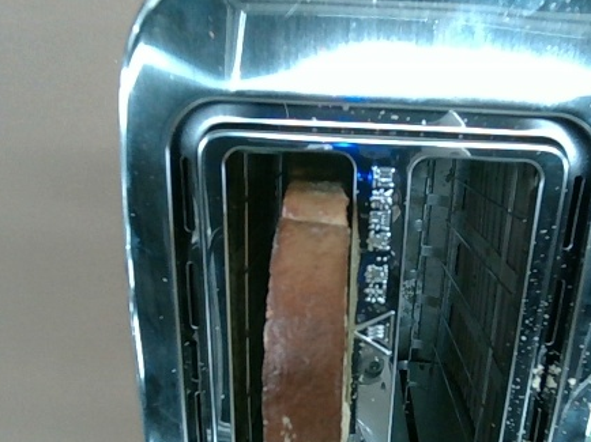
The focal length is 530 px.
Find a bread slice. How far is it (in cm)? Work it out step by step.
Pixel: (308, 365)
Endpoints: (264, 349), (345, 352)
Apparent span = √((345 − 264)² + (352 − 349)²) = 81 px
True span ≈ 1.9 cm
Distance from the camera = focal length × true span ÷ apparent span = 530 × 1.9 ÷ 81 = 12.4 cm
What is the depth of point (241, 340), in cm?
16.8
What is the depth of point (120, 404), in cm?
38.4
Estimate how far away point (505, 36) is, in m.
0.132
